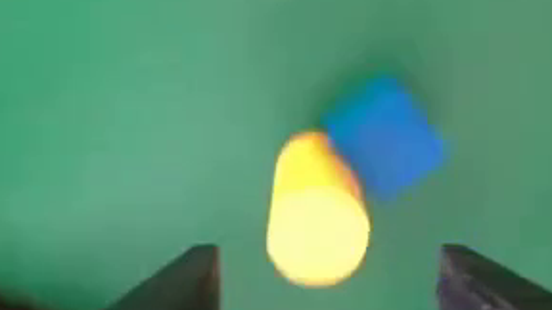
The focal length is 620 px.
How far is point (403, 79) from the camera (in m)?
0.229
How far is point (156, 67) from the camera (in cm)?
23.1
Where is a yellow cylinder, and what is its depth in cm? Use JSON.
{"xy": [319, 228], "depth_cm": 18.2}
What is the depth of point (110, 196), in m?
0.248
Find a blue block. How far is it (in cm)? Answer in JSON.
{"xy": [386, 142], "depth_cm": 20.7}
